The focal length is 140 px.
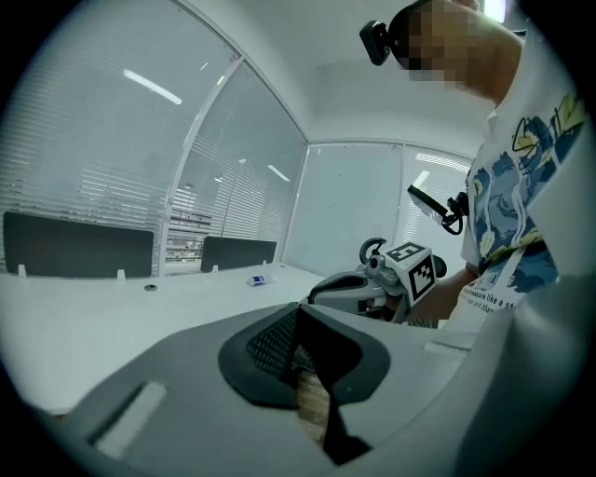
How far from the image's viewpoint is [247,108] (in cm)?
80.7

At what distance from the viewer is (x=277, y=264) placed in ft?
4.987

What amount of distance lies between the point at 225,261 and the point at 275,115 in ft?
4.374

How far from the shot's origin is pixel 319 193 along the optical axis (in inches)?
60.43

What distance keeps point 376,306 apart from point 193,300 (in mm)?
679

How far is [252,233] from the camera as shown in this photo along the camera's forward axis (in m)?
1.168

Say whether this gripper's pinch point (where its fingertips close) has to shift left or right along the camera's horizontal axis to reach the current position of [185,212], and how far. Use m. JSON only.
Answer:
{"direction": "left", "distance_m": 0.626}

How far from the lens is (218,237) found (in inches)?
33.45

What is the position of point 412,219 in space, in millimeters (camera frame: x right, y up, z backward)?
(1080, 151, -1096)

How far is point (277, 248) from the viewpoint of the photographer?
4.997 ft

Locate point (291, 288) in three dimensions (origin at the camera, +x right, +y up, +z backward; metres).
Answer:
(-0.041, -0.369, -0.939)

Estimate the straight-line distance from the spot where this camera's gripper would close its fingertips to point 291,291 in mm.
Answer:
852

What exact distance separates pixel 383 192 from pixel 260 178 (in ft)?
3.857

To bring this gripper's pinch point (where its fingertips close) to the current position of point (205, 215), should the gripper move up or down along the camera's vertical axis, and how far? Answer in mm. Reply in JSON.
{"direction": "up", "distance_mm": 175}

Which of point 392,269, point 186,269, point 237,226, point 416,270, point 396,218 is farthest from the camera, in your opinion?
point 396,218

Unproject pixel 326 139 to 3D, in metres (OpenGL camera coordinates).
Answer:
(0.366, 1.198, -1.527)

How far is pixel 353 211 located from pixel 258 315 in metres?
1.441

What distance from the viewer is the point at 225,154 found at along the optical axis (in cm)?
79.4

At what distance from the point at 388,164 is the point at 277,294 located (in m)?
1.600

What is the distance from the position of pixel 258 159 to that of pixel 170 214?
30.48 inches

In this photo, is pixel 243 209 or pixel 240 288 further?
pixel 243 209

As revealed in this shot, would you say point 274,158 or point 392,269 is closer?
point 392,269

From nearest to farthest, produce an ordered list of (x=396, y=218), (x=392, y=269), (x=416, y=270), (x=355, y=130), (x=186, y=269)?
(x=416, y=270), (x=392, y=269), (x=186, y=269), (x=396, y=218), (x=355, y=130)

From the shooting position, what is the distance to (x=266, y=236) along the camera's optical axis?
133.4cm

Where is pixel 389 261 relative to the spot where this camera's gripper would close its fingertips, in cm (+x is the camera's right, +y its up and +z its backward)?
(13.0, 1.5, -7.5)

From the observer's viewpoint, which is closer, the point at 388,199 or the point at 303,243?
the point at 388,199

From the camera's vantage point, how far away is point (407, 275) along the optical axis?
0.510 ft
